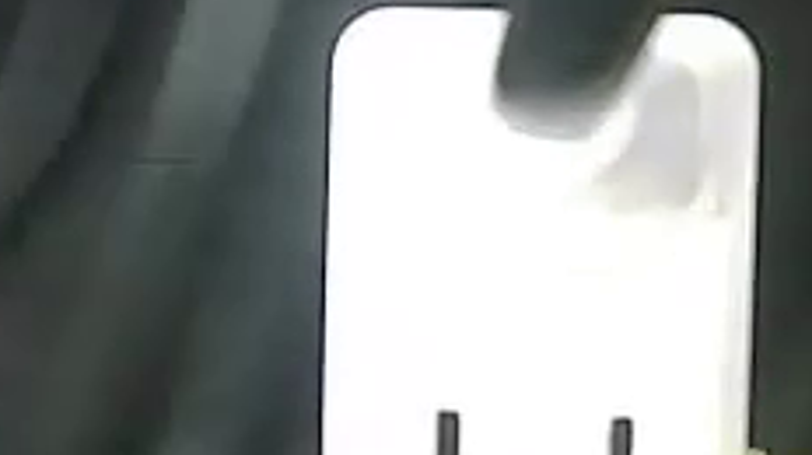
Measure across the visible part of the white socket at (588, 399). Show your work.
Physical span ≈ 3.2 cm
Endpoints: (323, 391), (746, 405)
Apparent span = √((746 - 323)² + (405 - 391)²) = 423 px
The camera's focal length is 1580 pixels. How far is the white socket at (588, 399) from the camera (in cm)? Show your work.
Depth = focal length × physical span / apparent span = 1580 × 3.2 / 423 = 12.0 cm
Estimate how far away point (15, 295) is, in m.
0.188
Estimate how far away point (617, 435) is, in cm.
11.9
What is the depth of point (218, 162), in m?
0.185
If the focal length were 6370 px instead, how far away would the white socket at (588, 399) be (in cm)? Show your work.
Depth = focal length × physical span / apparent span = 6370 × 3.2 / 423 = 48.2 cm
